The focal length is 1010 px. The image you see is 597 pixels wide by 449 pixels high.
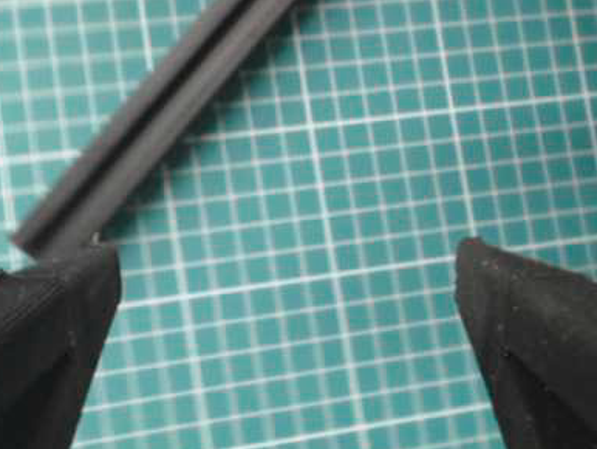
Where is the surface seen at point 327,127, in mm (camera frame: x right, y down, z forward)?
(9, -31, 318)

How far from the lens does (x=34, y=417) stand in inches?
5.10

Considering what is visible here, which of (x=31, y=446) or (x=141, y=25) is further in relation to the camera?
(x=141, y=25)

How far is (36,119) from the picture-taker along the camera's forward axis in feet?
0.99

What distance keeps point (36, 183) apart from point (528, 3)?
169 millimetres

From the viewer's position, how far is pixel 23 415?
12.8 cm

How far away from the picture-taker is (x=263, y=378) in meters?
0.31

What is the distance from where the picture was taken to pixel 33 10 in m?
0.30

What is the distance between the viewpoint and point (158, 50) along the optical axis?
310 millimetres

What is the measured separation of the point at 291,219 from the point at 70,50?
8.5 cm

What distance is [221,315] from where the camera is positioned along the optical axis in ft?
1.01

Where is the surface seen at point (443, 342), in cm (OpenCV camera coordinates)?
(4.6, 3.7, 31.9)

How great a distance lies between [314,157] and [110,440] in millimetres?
107

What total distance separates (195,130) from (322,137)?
0.04 meters

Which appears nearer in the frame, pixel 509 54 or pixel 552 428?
pixel 552 428

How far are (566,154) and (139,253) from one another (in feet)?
0.47

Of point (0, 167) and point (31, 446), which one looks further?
point (0, 167)

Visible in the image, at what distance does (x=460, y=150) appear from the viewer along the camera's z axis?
326mm

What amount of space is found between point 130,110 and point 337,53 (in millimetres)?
71

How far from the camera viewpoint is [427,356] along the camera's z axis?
31.7 cm

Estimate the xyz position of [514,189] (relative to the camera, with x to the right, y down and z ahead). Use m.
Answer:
(0.070, -0.011, 0.328)
